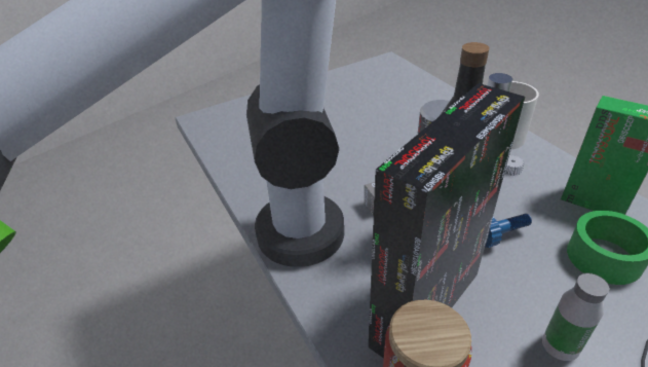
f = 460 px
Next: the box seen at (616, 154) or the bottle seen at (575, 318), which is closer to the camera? the bottle
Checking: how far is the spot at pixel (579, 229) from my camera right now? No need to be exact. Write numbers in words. sixty-six centimetres
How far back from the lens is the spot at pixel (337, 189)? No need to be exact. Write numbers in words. eighty-three centimetres
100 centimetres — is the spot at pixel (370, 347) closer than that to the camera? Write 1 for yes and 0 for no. 1
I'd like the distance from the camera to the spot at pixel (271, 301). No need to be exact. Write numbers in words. one hundred sixty-one centimetres
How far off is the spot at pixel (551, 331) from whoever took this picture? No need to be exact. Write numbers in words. fifty-six centimetres
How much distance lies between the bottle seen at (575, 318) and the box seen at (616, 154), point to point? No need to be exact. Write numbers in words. thirty centimetres
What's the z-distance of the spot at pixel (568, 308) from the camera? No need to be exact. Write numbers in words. fifty-two centimetres
